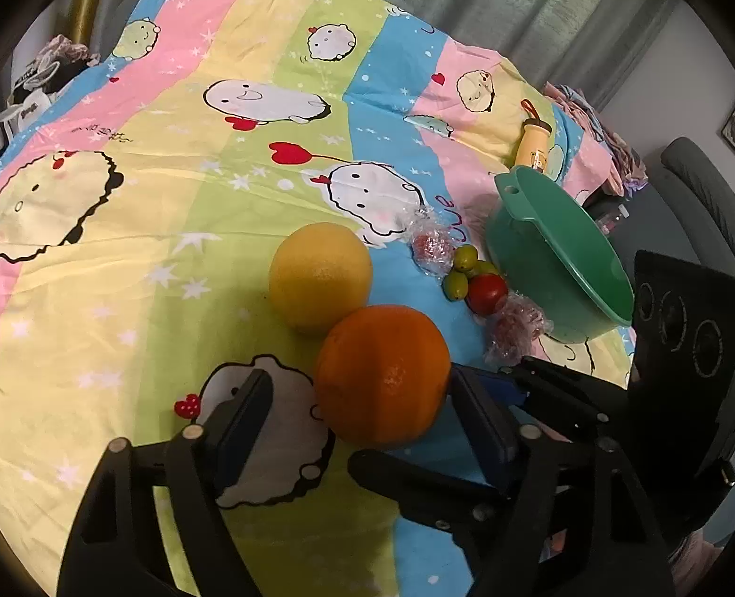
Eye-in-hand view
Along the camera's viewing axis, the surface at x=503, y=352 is 18.4 cm out.
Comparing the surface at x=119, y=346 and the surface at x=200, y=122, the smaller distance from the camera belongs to the surface at x=119, y=346.
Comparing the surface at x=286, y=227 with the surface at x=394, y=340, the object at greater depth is the surface at x=286, y=227.
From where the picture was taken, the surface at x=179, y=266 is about 13.7 cm away.
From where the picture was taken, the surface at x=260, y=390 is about 9.9 cm away.
